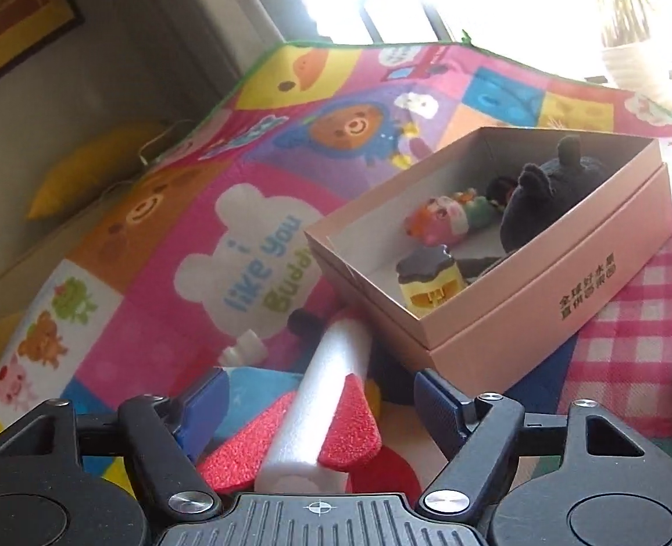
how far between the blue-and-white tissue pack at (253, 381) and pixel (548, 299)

16.4 cm

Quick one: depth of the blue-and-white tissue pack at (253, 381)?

24.0 cm

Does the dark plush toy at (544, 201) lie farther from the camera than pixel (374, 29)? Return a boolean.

false

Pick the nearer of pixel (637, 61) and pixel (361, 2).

pixel (637, 61)

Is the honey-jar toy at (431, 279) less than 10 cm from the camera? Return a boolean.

false

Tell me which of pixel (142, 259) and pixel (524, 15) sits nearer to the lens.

pixel (142, 259)

